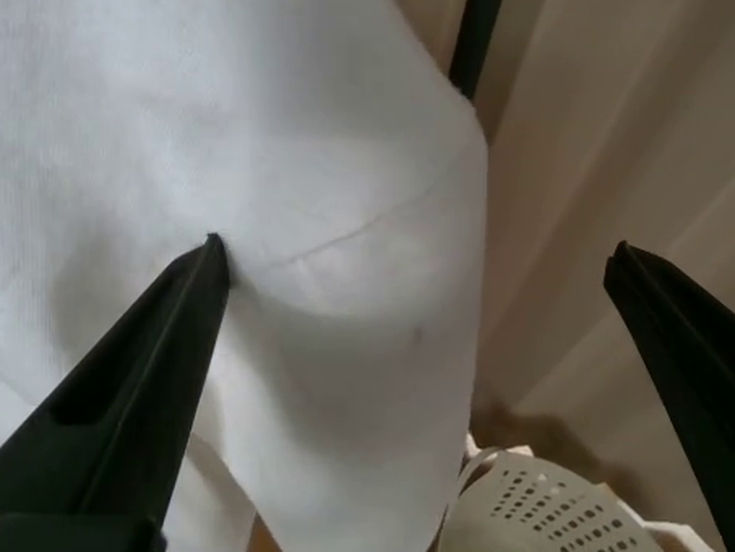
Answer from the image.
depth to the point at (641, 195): 0.601m
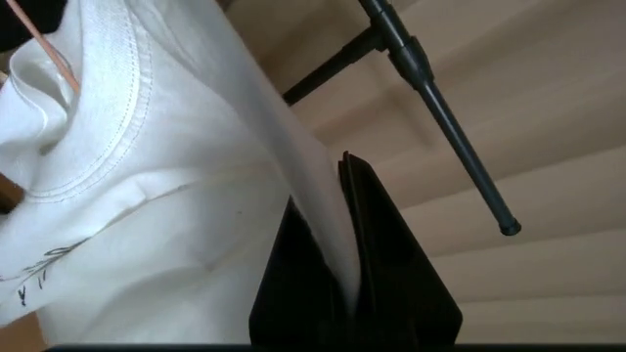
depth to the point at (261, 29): 0.658m
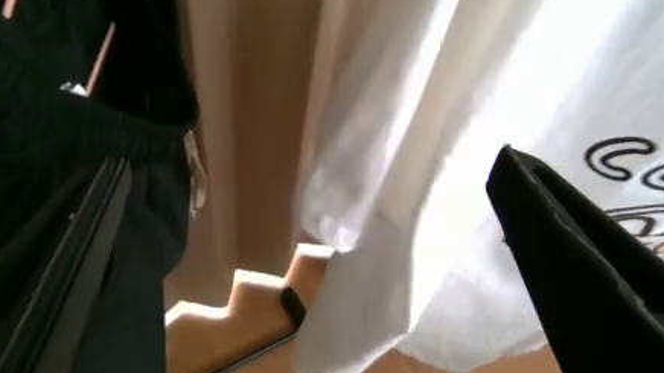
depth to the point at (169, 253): 0.408m
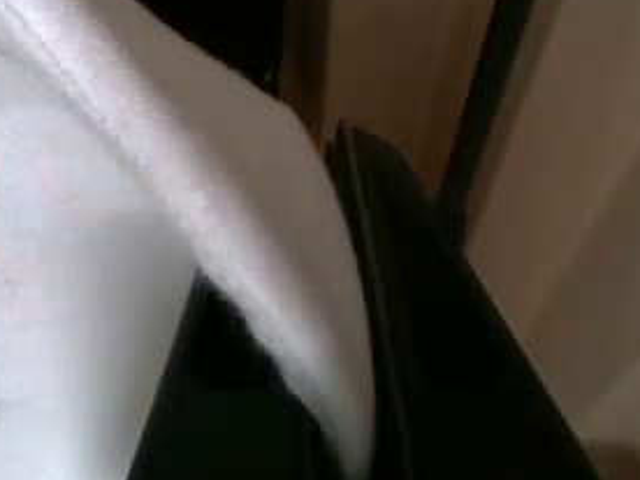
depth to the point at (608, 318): 0.926m
